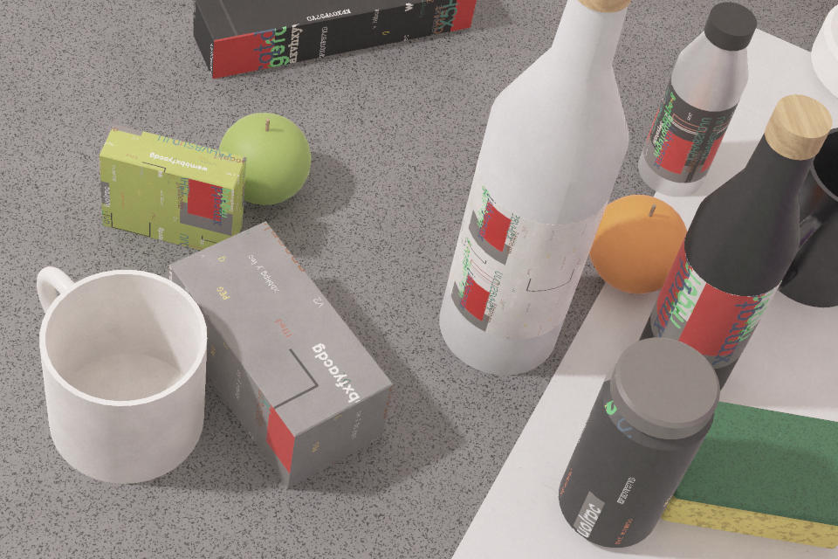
- How far does the camera sit from the jar located at (638, 441)? Roughly is fine.
- Maybe 0.77 metres.
- For this image, is the camera closer to the mug located at (122, 361) or not, when compared with the point at (531, 134)? Return a boolean.
- false
- Work out how far the box located at (284, 355) is from the camera's viewpoint. Roughly is fine.
- The camera is 0.85 metres from the box located at (284, 355).
- What's the depth to the bottle located at (698, 103)? Roughly is fine.
- It's roughly 0.96 metres from the lens.
- Along the camera's viewing axis, how much farther is the point at (323, 21) than the point at (150, 362)? Roughly is fine.
- The point at (323, 21) is farther by 0.15 metres.
